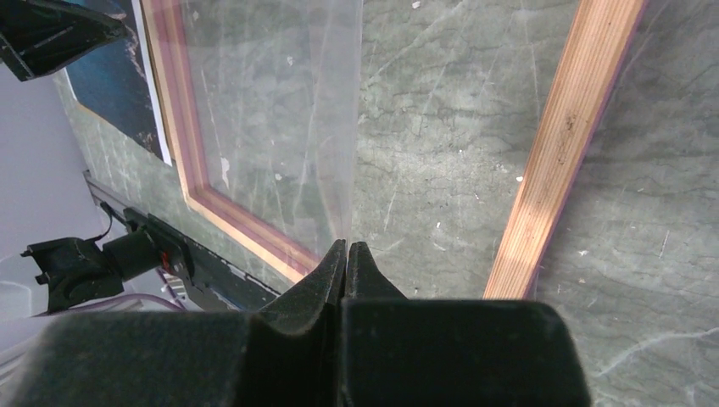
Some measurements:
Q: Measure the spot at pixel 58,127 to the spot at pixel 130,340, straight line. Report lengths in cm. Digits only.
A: 83.1
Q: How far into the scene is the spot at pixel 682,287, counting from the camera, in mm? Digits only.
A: 147
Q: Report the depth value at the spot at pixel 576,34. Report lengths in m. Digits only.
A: 0.131
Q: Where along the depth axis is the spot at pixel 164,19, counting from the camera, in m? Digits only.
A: 0.313
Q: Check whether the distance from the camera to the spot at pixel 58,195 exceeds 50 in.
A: nope
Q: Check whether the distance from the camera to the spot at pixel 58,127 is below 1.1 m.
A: yep
